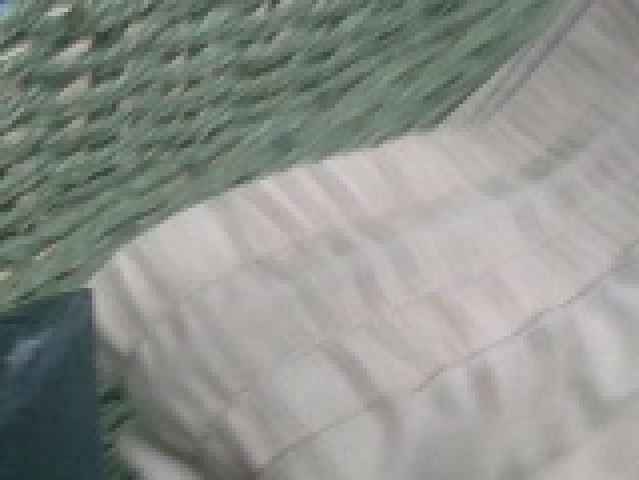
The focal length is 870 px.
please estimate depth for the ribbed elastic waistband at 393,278 14.9 cm
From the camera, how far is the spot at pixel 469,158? 18.6 cm
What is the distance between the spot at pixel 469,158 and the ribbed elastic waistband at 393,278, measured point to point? 4.8 cm
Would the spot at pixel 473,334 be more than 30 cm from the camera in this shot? no
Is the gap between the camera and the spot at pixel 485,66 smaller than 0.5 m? yes
